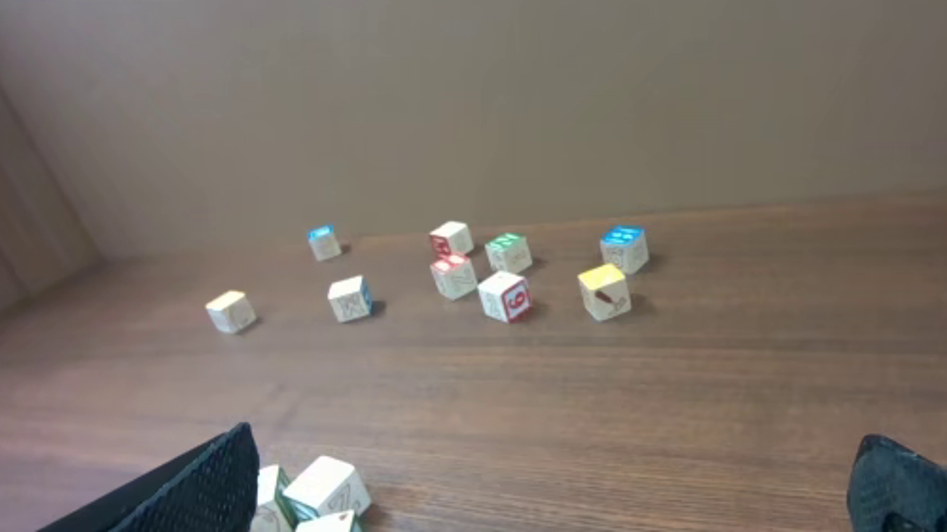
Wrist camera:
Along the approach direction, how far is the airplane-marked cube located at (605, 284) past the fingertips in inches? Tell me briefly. About 13.3 inches.
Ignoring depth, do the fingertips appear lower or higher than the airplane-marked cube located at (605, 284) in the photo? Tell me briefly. In the photo, the fingertips appear lower than the airplane-marked cube located at (605, 284).
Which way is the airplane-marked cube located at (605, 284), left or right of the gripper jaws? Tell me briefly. Confirmed: right.
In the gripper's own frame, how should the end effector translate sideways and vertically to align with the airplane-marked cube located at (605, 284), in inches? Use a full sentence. Move the gripper 1.4 inches to the right and 6.1 inches down.
